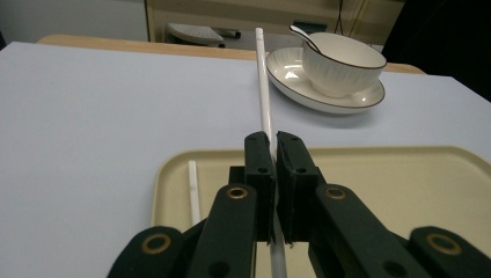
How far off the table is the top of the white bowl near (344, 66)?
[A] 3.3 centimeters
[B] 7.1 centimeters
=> [B] 7.1 centimeters
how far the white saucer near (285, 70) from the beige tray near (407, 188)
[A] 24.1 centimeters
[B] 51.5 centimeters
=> [A] 24.1 centimeters
